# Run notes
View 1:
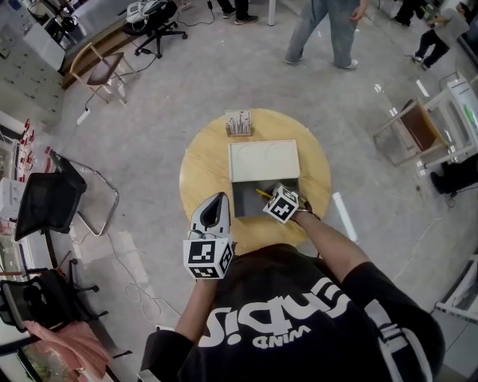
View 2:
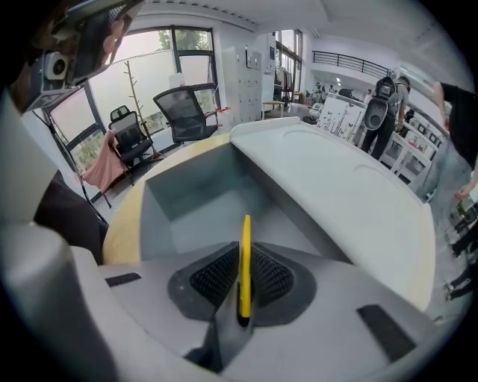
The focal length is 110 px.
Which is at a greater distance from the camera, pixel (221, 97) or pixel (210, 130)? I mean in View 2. Pixel (221, 97) is further away.
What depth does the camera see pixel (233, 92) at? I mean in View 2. Roughly 2.14 m.
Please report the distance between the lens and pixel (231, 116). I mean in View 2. It's about 2.62 m away.
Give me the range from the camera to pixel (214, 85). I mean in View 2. The depth is 2.27 m.
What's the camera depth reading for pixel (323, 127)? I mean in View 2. Approximately 0.21 m.
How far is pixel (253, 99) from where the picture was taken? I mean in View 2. About 2.45 m from the camera.
